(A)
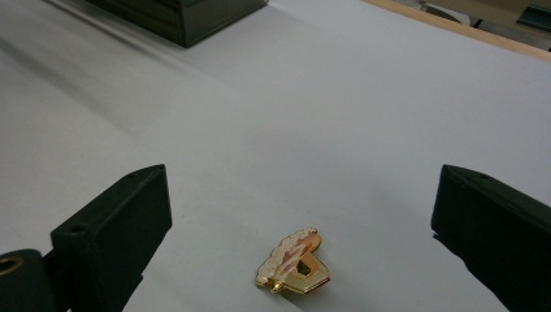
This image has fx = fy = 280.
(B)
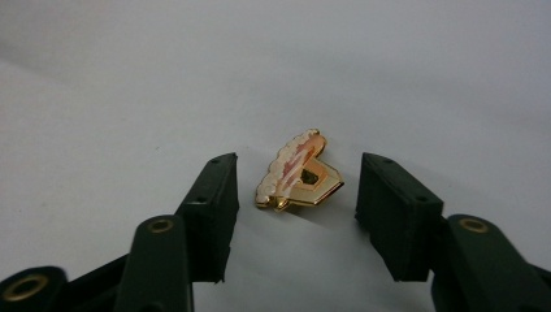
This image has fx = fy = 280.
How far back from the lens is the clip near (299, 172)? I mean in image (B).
It's roughly 10.7 cm from the lens.

